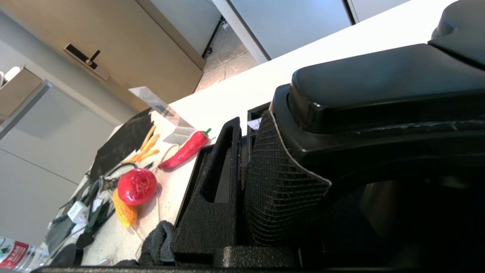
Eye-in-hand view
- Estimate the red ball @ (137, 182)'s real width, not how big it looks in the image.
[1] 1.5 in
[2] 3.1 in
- 2
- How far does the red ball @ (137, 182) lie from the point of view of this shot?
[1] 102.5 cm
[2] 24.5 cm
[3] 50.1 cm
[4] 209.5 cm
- 3
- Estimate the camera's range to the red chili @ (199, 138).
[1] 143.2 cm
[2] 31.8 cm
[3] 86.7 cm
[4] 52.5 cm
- 4
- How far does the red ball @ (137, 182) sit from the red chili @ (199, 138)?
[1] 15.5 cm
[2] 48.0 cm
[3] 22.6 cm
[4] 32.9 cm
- 1
